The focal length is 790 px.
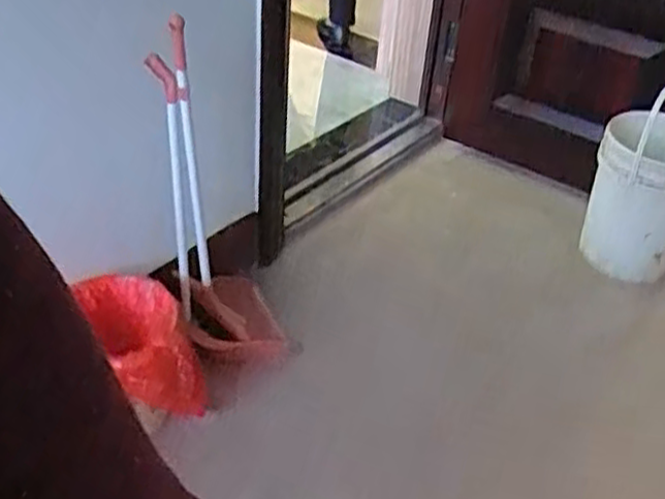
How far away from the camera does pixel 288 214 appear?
2342mm

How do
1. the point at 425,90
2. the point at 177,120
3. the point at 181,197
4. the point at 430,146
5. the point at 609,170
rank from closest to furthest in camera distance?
the point at 177,120, the point at 181,197, the point at 609,170, the point at 430,146, the point at 425,90

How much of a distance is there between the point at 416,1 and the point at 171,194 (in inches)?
50.50

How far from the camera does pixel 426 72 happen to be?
283.2cm

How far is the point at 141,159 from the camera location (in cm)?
157.3

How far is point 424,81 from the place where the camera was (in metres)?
2.710

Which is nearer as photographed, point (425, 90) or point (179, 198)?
point (179, 198)

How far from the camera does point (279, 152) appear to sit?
2.022 m

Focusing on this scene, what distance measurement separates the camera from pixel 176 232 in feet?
5.596

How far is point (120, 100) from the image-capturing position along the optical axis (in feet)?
4.922

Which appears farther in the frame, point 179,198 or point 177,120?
point 179,198

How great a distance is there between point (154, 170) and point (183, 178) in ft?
0.229

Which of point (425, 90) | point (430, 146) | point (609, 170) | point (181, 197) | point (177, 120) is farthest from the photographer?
point (425, 90)

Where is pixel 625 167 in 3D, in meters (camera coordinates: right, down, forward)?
(0.775, -0.216, 2.085)

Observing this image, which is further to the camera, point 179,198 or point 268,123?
point 268,123

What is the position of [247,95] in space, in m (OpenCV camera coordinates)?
(-0.201, -0.362, 1.861)

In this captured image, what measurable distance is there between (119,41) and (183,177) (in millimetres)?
316

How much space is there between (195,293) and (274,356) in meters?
0.227

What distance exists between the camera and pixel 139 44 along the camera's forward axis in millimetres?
1439

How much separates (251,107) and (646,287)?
48.21 inches

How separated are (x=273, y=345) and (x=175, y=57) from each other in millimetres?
690

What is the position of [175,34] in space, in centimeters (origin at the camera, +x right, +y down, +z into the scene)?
(-27.8, -37.8, 139.5)

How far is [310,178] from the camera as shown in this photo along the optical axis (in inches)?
87.09
